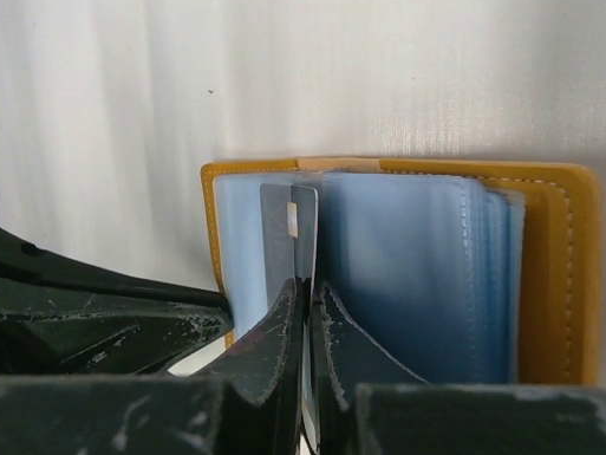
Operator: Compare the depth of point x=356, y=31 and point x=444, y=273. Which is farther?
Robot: Point x=356, y=31.
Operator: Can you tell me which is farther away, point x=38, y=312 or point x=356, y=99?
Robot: Point x=38, y=312.
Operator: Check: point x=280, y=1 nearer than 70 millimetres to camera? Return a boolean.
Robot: False
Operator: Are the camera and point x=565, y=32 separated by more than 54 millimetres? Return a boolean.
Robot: True
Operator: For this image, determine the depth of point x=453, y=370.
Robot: 108 millimetres.
